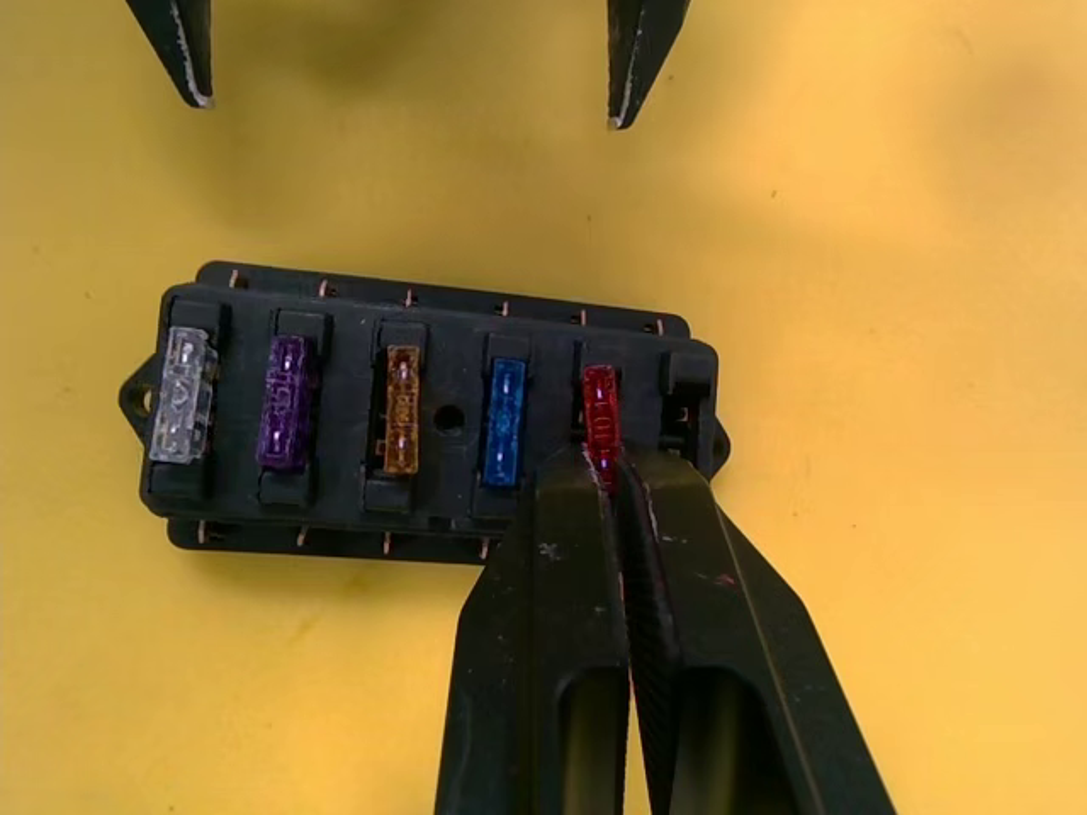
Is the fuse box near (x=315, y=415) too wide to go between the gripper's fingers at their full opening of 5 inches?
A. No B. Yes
A
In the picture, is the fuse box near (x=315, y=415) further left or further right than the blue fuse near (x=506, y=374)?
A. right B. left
B
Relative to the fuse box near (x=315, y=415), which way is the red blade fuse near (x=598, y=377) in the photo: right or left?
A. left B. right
B
